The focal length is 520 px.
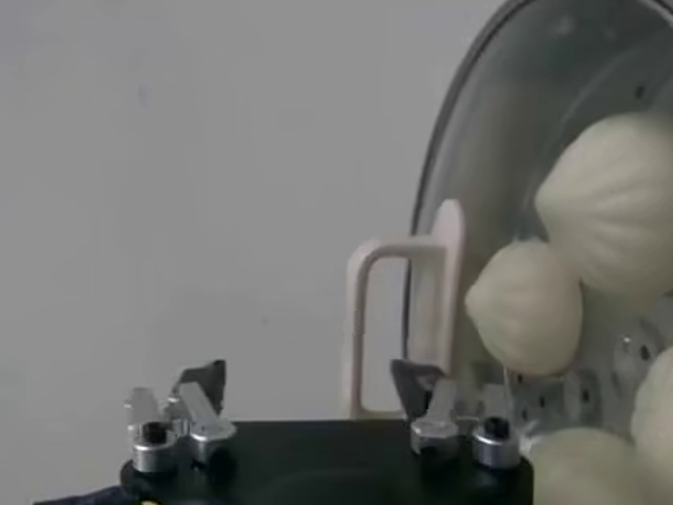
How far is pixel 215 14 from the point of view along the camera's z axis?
1.676 feet

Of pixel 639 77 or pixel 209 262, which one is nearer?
pixel 639 77

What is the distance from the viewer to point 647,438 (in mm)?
182

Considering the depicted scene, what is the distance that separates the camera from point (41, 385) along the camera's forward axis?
52.8 centimetres

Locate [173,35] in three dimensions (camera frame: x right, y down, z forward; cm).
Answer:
(-16.5, -22.0, 50.9)

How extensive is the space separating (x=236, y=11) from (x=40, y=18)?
0.201m

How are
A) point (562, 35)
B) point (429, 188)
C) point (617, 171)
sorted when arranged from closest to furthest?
point (617, 171) → point (562, 35) → point (429, 188)

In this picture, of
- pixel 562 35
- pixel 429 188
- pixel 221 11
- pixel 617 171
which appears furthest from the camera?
pixel 221 11

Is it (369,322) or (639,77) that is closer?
(639,77)

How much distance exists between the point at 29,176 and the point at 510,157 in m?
0.464

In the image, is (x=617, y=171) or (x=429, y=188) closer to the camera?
(x=617, y=171)

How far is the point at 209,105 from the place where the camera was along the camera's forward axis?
0.519 m

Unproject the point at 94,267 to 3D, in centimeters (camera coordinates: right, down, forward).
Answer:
(-25.6, 1.6, 52.3)

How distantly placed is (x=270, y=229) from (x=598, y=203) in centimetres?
35.5

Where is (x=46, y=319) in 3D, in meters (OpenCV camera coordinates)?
(-0.311, 0.072, 0.523)

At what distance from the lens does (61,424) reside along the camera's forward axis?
0.535m

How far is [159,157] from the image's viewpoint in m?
0.519

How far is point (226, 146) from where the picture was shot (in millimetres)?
525

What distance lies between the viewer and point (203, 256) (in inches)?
20.99

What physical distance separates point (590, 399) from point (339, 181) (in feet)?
1.035

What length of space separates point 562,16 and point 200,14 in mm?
385

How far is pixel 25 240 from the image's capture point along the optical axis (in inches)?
20.21

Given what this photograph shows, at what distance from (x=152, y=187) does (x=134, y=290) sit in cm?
11.1
